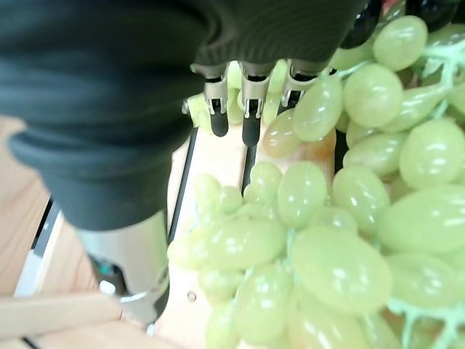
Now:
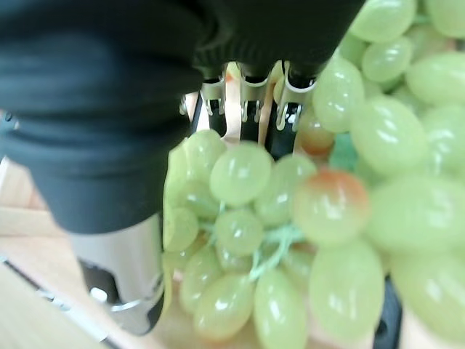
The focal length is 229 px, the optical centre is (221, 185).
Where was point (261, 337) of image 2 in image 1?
out of view
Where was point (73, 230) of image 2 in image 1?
on the gripper
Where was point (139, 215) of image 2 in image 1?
on the gripper
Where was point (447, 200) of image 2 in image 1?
out of view
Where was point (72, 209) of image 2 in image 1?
on the gripper
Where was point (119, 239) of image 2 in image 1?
on the gripper
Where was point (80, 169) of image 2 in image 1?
on the gripper
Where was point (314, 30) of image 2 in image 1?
on the gripper
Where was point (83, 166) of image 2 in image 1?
on the gripper
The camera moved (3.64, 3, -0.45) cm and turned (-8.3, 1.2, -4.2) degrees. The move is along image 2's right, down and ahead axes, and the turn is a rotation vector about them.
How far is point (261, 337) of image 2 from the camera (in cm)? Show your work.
Match in image 1: out of view, so can't triangulate
Estimated depth ≈ 9.2 cm
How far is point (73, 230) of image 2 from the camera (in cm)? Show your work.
Match in image 1: it moves with the camera, so can't triangulate
Estimated depth ≈ 5.5 cm
